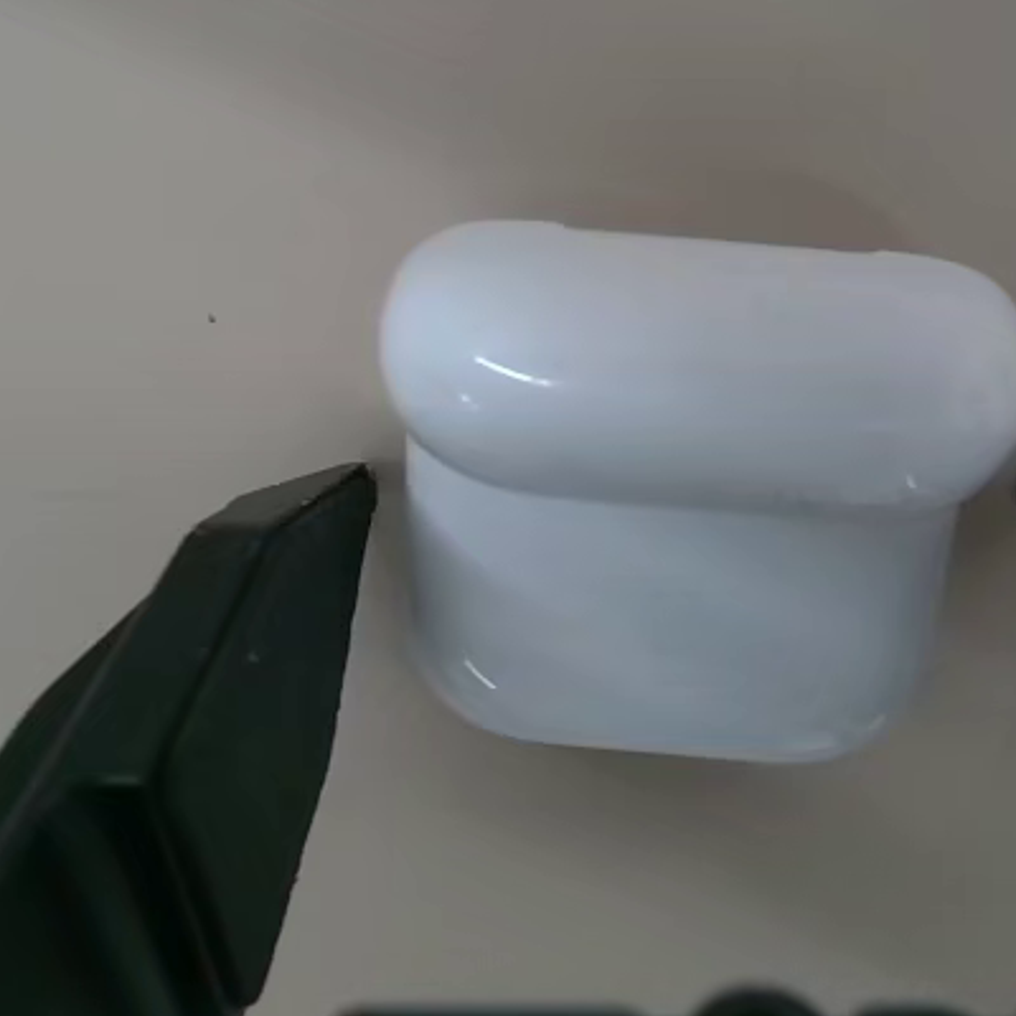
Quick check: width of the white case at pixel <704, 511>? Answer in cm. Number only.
4.8
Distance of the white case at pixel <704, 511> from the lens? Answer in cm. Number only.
8.5
